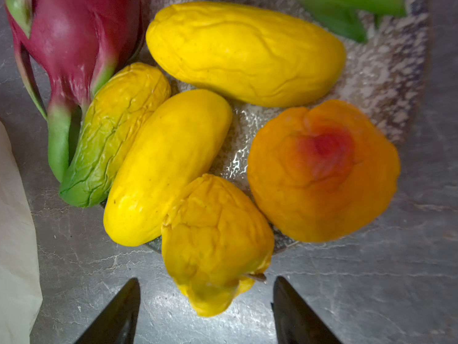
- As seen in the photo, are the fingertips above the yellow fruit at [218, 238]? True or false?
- false
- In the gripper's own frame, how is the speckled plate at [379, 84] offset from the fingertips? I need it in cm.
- right: 10.5 cm / up: 7.8 cm / forward: 7.2 cm
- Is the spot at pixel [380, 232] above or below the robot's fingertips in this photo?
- above
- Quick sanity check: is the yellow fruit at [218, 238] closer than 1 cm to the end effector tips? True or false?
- false
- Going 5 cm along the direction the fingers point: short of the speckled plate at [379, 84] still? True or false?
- true
